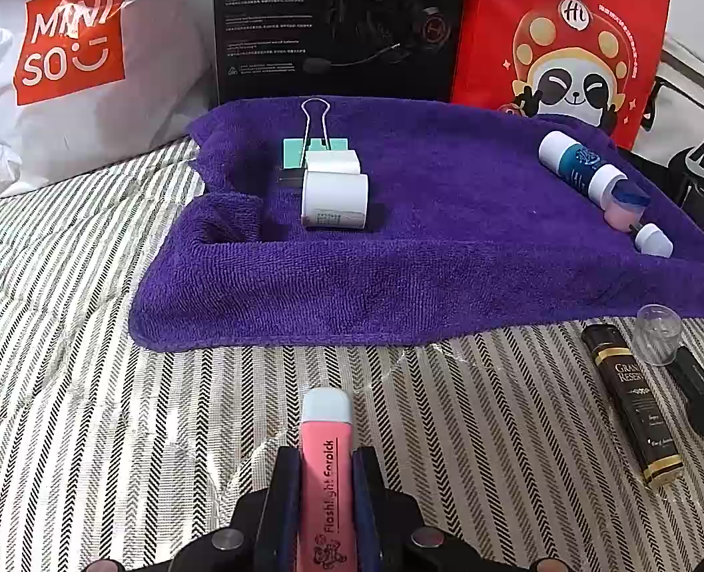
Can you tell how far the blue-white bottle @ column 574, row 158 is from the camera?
~0.281 meters

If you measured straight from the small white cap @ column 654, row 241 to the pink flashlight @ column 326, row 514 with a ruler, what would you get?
~0.266 meters

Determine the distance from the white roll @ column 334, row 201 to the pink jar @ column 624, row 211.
~0.210 meters

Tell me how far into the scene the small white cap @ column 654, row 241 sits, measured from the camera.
~0.223 meters

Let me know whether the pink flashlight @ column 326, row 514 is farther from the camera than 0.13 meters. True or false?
false

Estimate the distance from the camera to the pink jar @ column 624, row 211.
~0.245 meters

